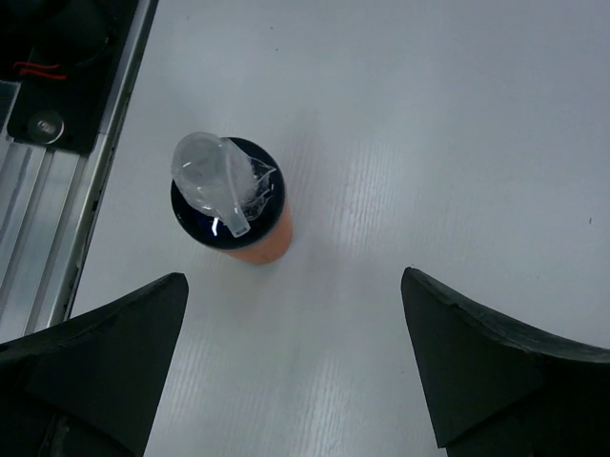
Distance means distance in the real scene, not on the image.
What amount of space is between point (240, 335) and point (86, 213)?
6.50 inches

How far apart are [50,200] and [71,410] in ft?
0.955

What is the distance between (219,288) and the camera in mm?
302

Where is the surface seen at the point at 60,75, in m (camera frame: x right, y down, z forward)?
(-0.215, -0.136, 0.324)

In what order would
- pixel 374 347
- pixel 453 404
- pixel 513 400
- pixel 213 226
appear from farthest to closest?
pixel 374 347, pixel 213 226, pixel 453 404, pixel 513 400

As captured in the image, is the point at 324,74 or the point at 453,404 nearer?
the point at 453,404

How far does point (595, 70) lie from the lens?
0.329 m

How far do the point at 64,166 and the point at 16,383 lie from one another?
30.6cm

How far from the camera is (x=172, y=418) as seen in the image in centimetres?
28.6

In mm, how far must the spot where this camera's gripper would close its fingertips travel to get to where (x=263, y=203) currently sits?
42

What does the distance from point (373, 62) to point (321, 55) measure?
0.151 ft

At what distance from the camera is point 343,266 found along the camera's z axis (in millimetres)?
304

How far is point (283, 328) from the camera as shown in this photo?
297 millimetres

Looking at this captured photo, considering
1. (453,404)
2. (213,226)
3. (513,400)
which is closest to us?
(513,400)

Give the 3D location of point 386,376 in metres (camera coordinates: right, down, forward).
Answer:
(0.062, 0.113, 0.291)

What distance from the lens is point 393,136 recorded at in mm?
321

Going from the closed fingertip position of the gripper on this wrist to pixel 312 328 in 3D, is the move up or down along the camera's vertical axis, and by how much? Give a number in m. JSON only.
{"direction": "down", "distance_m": 0.058}

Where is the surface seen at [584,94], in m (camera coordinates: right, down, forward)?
(0.243, -0.120, 0.326)

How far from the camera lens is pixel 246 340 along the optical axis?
0.296 m

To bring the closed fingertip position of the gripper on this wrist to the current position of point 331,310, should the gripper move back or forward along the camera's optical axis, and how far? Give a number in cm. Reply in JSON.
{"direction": "forward", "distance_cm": 15.0}

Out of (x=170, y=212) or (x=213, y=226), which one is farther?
(x=170, y=212)

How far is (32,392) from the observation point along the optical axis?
0.071 m

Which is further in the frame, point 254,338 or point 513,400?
point 254,338

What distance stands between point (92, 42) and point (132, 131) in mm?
79

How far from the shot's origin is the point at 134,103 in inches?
12.85

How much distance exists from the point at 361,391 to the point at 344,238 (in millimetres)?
120

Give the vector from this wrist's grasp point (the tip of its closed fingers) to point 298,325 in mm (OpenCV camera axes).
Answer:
(-1, 55, 148)
